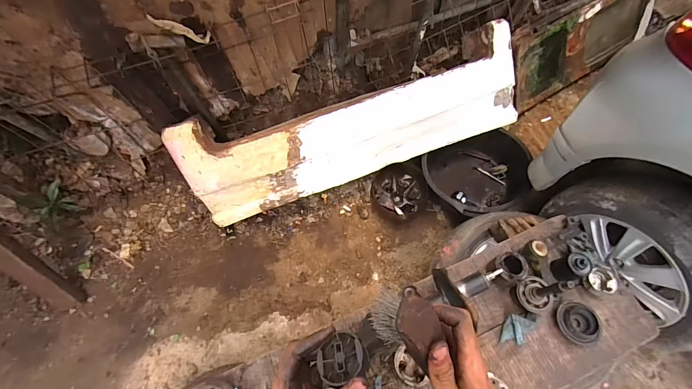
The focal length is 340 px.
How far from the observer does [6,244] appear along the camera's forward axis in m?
1.021

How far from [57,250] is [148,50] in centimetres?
97.2

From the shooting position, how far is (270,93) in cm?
139.4

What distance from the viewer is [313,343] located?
0.327 m

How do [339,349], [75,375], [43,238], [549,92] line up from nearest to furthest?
[339,349] → [75,375] → [43,238] → [549,92]

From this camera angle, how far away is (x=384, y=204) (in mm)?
1461

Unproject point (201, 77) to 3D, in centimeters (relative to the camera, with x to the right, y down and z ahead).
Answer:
(-49.2, -39.9, 113.7)

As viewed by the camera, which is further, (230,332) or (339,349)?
(230,332)

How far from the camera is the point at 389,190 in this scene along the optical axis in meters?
1.519

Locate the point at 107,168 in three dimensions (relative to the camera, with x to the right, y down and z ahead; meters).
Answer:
(-0.936, -0.104, 1.318)

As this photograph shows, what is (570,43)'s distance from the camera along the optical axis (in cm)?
156.1

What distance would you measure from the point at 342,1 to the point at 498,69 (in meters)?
0.672

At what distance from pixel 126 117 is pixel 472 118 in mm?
1304

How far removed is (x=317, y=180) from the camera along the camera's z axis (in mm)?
1343

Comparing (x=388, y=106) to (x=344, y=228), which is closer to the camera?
(x=388, y=106)

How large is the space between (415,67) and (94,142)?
1275mm

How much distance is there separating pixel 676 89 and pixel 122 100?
5.153ft

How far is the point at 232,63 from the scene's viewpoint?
1140 mm

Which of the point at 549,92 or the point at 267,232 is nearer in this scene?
the point at 267,232

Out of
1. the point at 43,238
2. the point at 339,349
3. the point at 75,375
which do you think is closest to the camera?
the point at 339,349

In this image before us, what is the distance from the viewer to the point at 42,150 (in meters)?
1.225

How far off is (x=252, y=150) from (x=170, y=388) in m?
0.874

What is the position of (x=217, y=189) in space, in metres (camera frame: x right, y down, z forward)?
(-0.469, -0.020, 1.230)
